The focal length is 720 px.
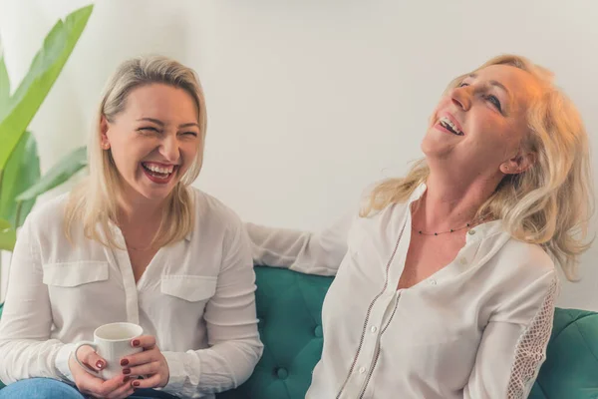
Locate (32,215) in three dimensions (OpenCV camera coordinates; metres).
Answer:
(-0.61, 0.04, 1.66)

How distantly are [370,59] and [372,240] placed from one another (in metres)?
0.58

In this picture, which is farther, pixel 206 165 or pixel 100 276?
pixel 206 165

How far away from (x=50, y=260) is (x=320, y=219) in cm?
80

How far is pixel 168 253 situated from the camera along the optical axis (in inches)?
66.7

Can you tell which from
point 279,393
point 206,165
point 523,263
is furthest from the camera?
point 206,165

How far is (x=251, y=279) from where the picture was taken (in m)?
1.77

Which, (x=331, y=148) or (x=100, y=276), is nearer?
(x=100, y=276)

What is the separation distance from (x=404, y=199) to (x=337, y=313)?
324mm

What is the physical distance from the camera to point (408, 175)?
1.81 metres

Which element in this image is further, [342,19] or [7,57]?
[7,57]

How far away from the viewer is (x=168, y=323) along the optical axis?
167 centimetres

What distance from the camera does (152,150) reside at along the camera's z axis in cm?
159

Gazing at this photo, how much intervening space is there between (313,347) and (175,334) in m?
0.36

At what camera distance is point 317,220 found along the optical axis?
6.98 feet

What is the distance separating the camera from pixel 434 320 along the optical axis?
1.50 m

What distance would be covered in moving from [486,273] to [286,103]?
0.86 metres

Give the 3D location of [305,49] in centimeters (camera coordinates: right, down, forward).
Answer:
(2, -43, 208)

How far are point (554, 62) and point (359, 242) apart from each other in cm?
67

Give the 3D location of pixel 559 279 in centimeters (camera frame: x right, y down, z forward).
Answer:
(60, 18, 165)

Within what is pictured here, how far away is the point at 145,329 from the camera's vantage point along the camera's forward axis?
1685mm

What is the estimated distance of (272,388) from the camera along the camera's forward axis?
5.98ft

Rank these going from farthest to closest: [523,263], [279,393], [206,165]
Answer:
[206,165]
[279,393]
[523,263]
